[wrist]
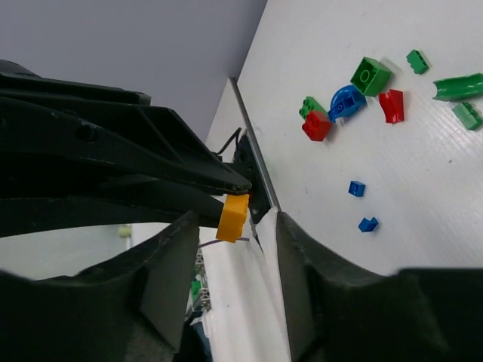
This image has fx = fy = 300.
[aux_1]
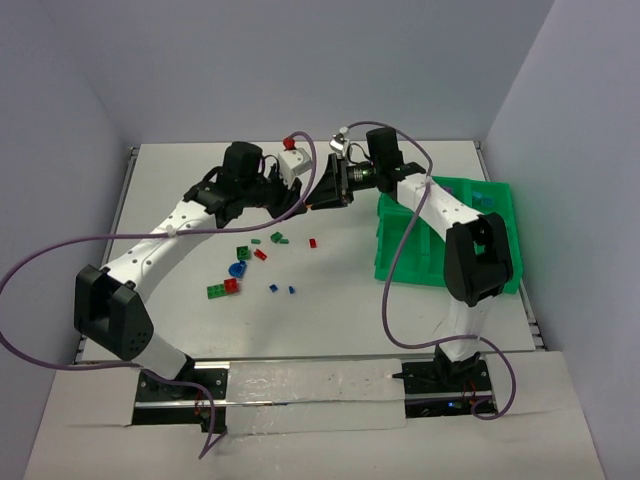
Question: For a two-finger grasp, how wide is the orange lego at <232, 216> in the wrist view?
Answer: 0.5 inches.

